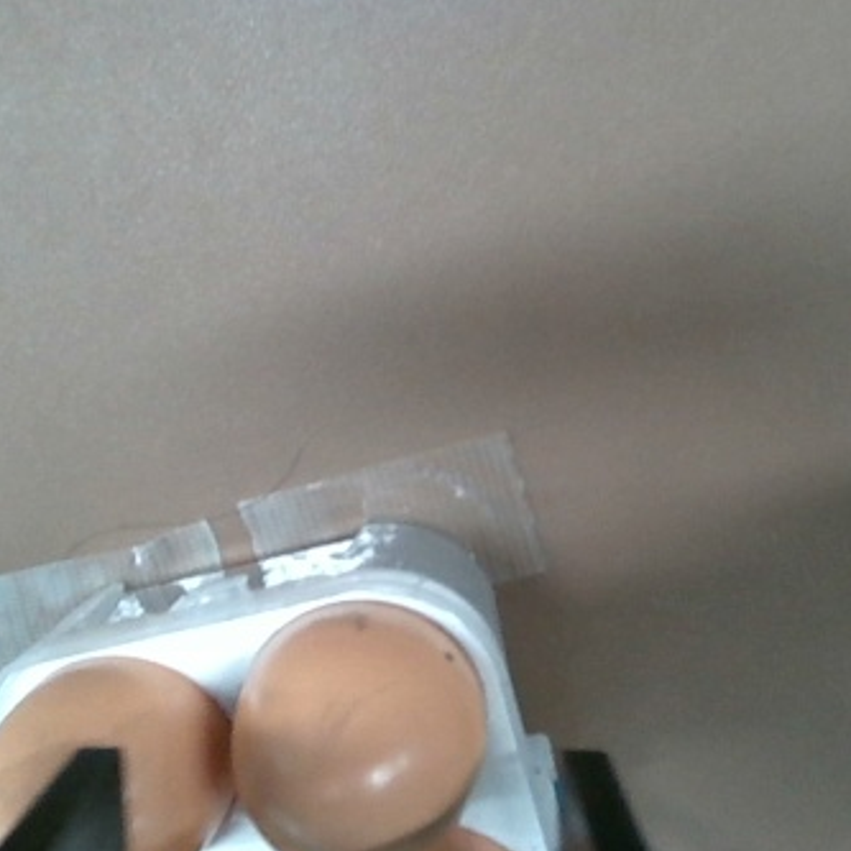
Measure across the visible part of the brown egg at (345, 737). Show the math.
Real span: about 4.0 cm
Edges: (233, 737), (484, 737)
Span in pixels = 484 - 233 = 251 px
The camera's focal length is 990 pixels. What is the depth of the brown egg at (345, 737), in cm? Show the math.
Distance from the camera = focal length * real span / span in pixels = 990 * 4.0 / 251 = 15.8 cm
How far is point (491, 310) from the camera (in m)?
0.189
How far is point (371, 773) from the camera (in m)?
0.151
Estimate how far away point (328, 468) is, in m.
0.199
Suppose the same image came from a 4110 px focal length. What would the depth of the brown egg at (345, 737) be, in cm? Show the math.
Distance from the camera = focal length * real span / span in pixels = 4110 * 4.0 / 251 = 65.5 cm
